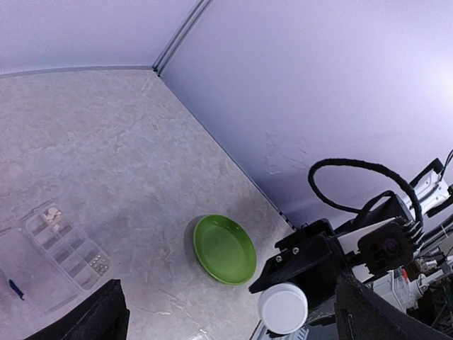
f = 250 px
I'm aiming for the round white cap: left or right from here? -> Right
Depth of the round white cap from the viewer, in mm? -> 132 mm
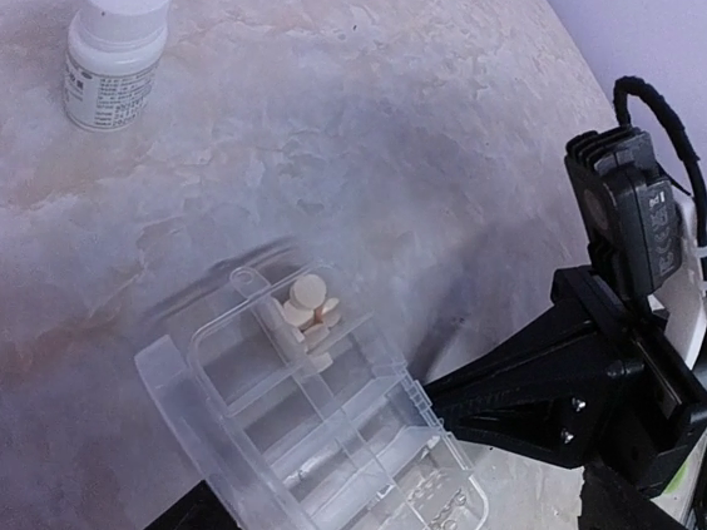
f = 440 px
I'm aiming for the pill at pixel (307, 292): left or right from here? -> Left
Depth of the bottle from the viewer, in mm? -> 91 mm
